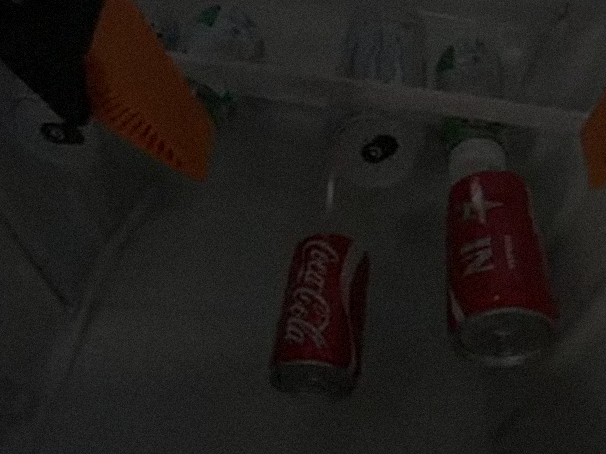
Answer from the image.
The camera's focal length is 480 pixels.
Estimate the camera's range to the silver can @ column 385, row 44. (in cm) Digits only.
33.6

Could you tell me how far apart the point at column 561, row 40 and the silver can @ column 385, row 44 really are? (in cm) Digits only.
14.7

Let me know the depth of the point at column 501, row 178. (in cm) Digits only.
26.7

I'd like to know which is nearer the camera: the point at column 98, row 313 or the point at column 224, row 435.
point at column 224, row 435

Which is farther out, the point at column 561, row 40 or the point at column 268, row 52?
point at column 268, row 52

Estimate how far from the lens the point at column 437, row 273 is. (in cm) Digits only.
49.6

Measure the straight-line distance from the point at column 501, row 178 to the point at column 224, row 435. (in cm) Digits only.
30.0

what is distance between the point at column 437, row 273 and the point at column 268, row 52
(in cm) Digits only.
26.9

